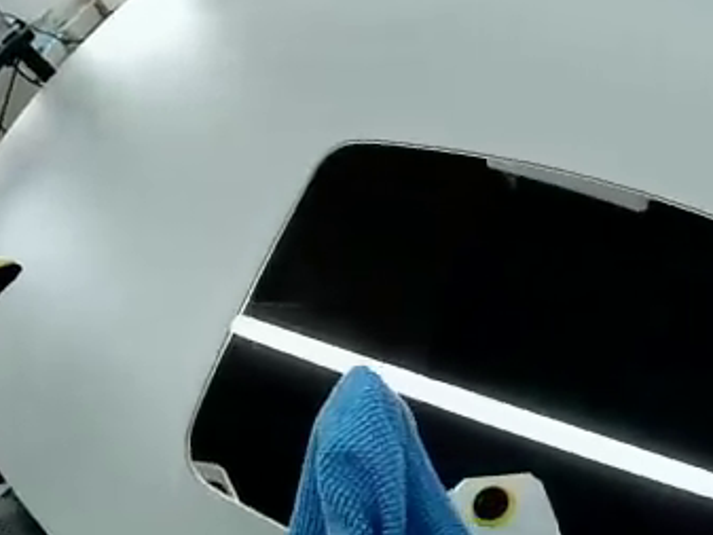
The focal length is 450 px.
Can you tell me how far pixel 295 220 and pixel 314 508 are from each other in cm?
12.3

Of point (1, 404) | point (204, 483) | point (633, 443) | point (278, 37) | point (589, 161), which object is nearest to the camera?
point (633, 443)

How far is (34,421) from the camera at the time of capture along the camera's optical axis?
0.621ft

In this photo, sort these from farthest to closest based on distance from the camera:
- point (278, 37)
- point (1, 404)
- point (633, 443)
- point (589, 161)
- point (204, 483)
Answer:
1. point (278, 37)
2. point (1, 404)
3. point (589, 161)
4. point (204, 483)
5. point (633, 443)

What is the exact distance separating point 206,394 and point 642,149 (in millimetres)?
217

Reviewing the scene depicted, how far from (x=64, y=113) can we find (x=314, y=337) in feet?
1.513

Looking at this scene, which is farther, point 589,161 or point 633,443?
point 589,161

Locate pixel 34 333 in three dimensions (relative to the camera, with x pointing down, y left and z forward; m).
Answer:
(0.031, 0.201, 0.224)

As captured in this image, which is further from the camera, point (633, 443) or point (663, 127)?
point (663, 127)

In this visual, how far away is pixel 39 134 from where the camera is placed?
16.63 inches

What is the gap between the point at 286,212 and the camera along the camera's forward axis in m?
0.200

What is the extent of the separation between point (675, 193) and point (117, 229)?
28.9 centimetres

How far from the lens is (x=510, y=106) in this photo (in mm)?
198

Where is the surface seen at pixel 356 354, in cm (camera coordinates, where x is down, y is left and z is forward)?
(3.0, 0.0, 15.2)

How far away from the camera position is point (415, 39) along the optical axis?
0.248m

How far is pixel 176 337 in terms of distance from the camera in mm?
184

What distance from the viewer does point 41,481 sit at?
0.168 m

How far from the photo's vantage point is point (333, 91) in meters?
0.239

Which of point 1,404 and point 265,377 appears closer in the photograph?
point 265,377

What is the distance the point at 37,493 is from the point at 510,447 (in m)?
0.229

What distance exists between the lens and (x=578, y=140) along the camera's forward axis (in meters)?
0.178

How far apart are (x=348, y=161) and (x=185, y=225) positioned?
0.089 m

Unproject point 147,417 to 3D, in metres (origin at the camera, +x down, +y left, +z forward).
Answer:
(0.062, 0.091, 0.168)
